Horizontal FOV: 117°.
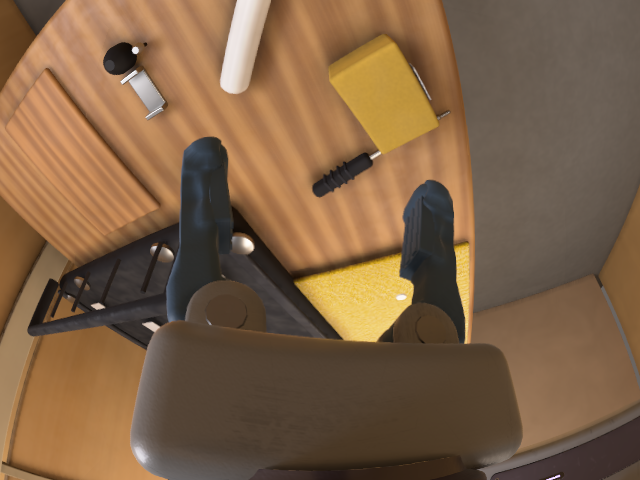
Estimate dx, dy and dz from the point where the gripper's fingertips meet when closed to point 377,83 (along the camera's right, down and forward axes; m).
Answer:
(0.066, -0.157, 0.206)

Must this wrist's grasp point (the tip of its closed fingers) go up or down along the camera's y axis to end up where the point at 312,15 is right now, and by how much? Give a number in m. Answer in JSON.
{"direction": "up", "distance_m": 0.249}

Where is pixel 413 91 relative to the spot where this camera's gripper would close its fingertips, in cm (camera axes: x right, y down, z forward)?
(11.0, -15.2, 21.2)

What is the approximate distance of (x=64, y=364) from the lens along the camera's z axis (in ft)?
2.37

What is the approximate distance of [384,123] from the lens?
1.204 ft

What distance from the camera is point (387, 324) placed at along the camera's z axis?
849 millimetres

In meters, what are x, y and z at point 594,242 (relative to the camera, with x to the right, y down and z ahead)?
(2.109, 0.019, 1.751)

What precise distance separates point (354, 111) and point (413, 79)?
0.08 m

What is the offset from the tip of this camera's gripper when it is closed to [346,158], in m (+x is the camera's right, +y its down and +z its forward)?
(0.040, -0.103, 0.356)

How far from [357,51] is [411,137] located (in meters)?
0.13

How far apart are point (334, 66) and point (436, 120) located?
14.5cm

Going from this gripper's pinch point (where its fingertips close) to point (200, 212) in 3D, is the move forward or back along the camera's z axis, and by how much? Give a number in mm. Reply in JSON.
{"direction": "back", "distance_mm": 37}

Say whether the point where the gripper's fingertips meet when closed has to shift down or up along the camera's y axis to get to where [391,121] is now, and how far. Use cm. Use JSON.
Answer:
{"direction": "up", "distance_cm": 12.3}

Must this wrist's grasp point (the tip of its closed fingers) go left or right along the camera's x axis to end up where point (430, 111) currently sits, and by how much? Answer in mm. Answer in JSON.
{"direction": "right", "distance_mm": 137}

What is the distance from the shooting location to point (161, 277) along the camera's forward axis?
617 millimetres

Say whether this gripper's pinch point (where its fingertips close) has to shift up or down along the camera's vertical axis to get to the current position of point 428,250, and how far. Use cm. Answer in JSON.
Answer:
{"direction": "down", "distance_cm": 2.8}

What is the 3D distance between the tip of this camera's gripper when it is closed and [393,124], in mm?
290

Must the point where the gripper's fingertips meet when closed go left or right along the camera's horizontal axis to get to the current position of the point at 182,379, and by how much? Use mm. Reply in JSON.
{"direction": "left", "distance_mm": 21}

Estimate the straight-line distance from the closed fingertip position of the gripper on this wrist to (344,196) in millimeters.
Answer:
420

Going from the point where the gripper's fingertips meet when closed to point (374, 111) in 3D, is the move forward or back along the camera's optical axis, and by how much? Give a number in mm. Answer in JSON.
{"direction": "forward", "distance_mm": 234}
